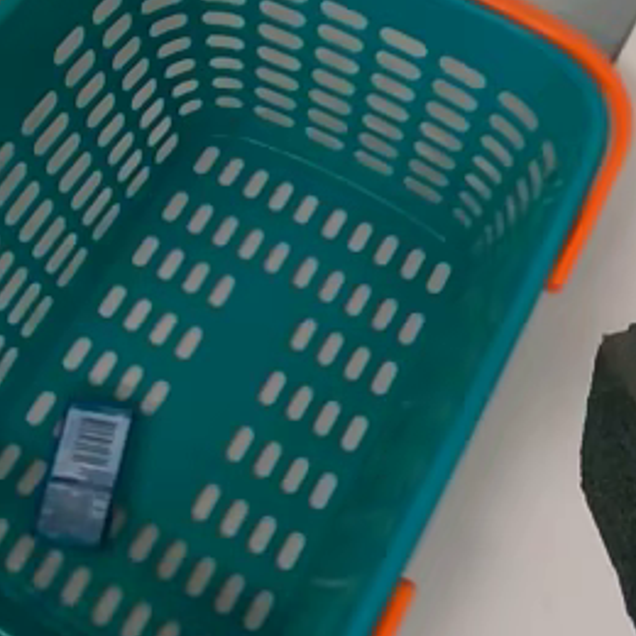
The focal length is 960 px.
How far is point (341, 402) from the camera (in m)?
0.55
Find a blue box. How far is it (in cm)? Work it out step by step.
Pixel: (84, 470)
Endpoints: (65, 544), (99, 406)
Size in the image = √((99 − 65)² + (544 − 406)²) = 142 px
True size ≈ 7.4 cm
Distance = focal length × true size / size in the image = 960 × 7.4 / 142 = 50.0 cm
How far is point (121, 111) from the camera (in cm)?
52.1
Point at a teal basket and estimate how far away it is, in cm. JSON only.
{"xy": [443, 434], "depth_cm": 35.0}
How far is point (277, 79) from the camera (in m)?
0.56
